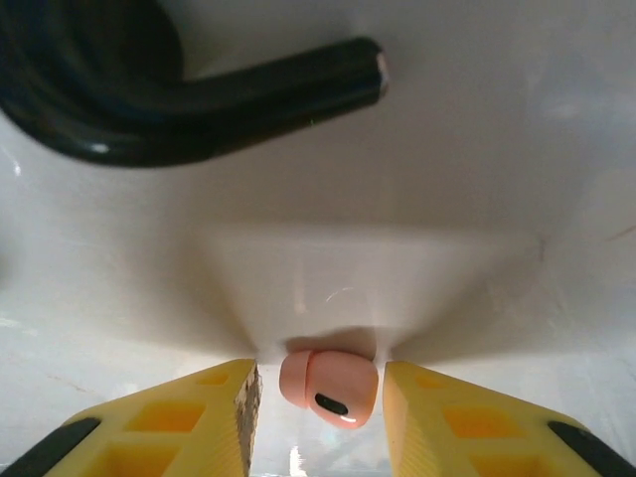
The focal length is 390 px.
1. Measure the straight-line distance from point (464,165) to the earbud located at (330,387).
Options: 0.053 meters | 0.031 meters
0.053 meters
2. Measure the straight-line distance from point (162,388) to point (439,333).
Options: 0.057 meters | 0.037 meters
0.057 meters
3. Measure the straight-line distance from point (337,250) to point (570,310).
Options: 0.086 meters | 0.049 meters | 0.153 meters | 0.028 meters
0.049 meters
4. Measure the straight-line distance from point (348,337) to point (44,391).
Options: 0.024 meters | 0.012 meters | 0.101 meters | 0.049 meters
0.101 meters
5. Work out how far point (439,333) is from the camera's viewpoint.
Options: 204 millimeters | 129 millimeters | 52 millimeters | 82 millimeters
82 millimeters
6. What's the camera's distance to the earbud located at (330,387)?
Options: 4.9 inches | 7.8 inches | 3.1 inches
3.1 inches
